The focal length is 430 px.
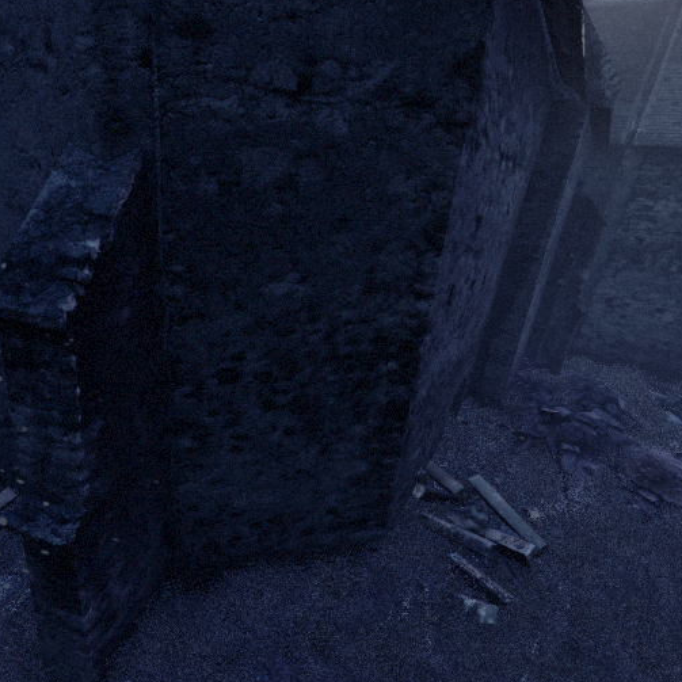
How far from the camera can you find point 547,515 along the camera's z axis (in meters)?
7.86

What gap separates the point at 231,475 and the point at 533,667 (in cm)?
404

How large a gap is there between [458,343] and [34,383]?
235 inches

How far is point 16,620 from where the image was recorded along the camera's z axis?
429cm

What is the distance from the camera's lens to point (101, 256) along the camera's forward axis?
3212 mm

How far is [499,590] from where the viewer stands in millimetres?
5555

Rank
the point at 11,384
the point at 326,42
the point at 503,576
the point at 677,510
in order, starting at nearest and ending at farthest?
the point at 11,384
the point at 326,42
the point at 503,576
the point at 677,510

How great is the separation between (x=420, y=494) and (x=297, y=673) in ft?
10.8

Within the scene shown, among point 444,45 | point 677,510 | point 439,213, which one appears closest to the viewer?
point 444,45

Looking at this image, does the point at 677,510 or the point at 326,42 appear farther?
the point at 677,510

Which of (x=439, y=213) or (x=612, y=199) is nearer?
(x=439, y=213)

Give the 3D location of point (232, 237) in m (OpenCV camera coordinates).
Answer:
(-1.01, -0.94, 4.02)

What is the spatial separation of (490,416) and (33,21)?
1045cm

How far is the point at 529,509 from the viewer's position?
735 centimetres

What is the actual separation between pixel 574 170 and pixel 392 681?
34.7ft

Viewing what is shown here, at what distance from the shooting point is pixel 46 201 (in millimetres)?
3341

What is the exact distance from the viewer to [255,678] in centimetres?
424

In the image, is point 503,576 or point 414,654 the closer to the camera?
point 414,654

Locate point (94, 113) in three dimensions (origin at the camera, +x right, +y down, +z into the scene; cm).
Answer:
(-194, -177, 340)

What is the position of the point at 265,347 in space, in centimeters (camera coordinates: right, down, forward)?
(-81, 8, 451)

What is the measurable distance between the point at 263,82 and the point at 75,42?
143cm

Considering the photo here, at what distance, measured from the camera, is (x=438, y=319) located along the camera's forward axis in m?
5.59

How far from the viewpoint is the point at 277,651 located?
15.3ft
